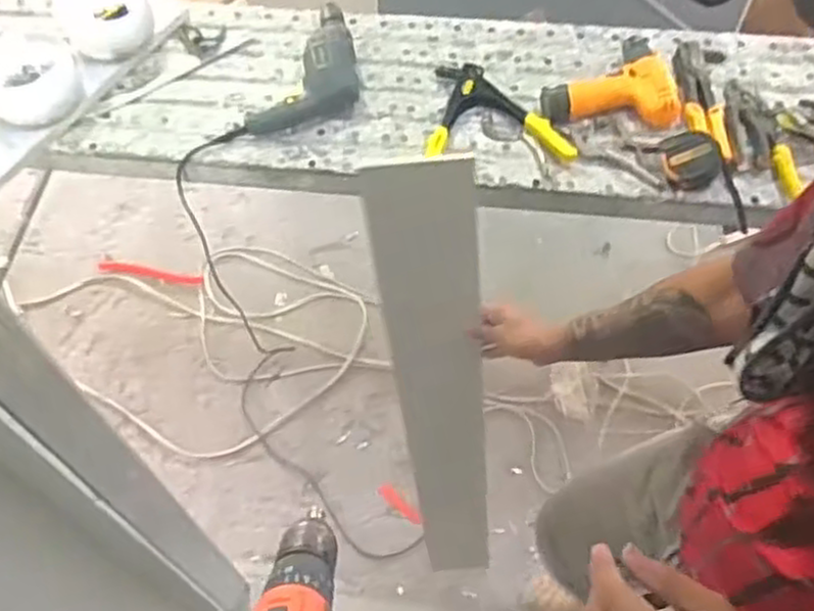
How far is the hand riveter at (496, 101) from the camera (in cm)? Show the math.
Edge pixels: (424, 144), (577, 149)
Real span ~ 23.6 cm
Apparent span = sqrt((577 - 424)**2 + (149 - 144)**2) = 153 px
Focal length ~ 760 px
Distance from the camera = focal length * real span / apparent span = 760 * 23.6 / 153 = 117.2 cm
